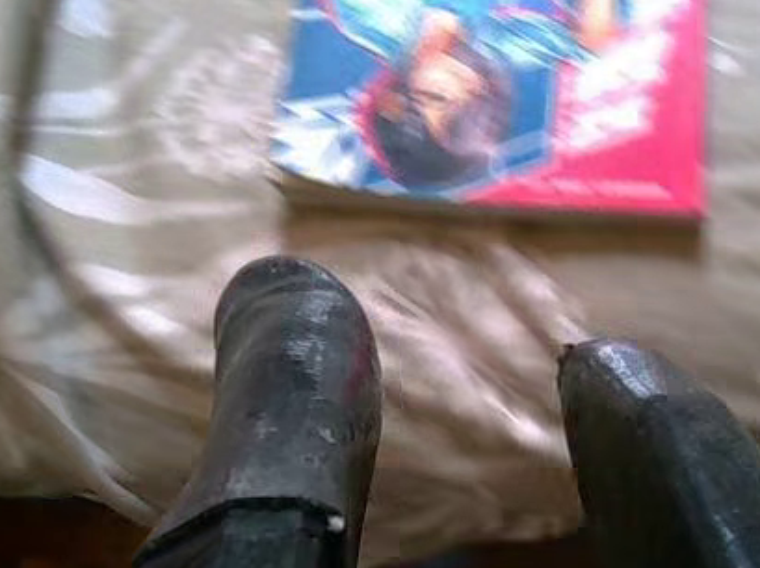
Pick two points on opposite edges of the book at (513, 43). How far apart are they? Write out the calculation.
True size: about 15.5 cm
Edges: (288, 40), (706, 47)
Apparent size = sqrt((706 - 288)^2 + (47 - 40)^2) = 418 px
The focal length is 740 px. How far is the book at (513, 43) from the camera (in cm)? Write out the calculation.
Distance from the camera = focal length * true size / apparent size = 740 * 15.5 / 418 = 27.4 cm
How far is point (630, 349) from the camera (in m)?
0.09
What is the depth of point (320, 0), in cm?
28.0
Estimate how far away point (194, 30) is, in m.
0.29
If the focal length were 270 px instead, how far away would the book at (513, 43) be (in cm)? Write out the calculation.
Distance from the camera = focal length * true size / apparent size = 270 * 15.5 / 418 = 10.0 cm
